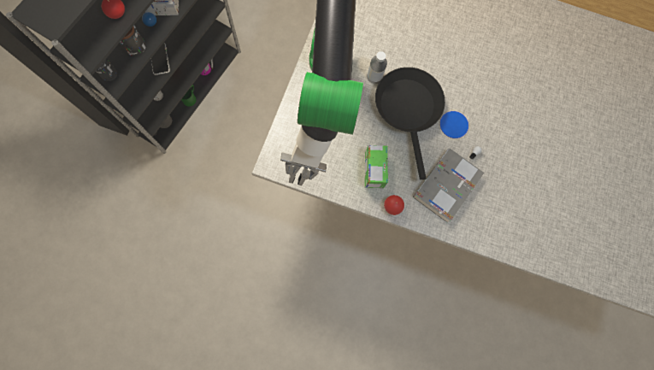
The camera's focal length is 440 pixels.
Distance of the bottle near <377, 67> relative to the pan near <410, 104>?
0.19 m
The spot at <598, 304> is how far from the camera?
I'd estimate 2.34 m.
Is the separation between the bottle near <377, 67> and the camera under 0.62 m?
no
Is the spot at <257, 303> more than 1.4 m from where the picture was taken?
yes
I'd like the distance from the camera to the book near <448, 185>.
Looks like 1.45 m.
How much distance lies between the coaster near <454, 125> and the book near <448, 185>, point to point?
Around 0.23 m, point to point.
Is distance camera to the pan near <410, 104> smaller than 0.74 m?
no
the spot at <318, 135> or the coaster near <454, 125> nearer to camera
It looks like the spot at <318, 135> is nearer.
